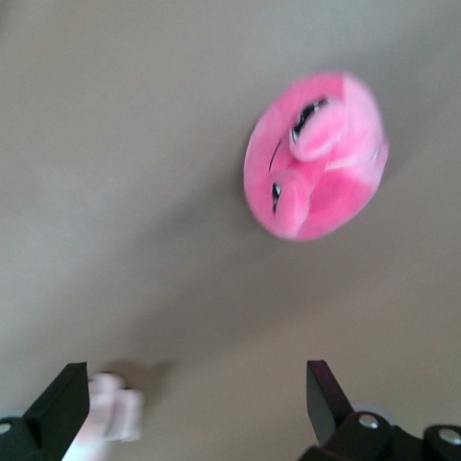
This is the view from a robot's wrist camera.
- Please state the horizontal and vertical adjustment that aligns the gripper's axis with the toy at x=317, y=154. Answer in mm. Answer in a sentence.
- To line the gripper up with the toy at x=317, y=154 in its own frame, it should move 97 millimeters to the right and 109 millimeters up.
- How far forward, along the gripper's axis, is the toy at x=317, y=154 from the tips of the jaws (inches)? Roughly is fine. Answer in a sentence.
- The gripper's remaining advance to be level with the toy at x=317, y=154 is 7 inches.
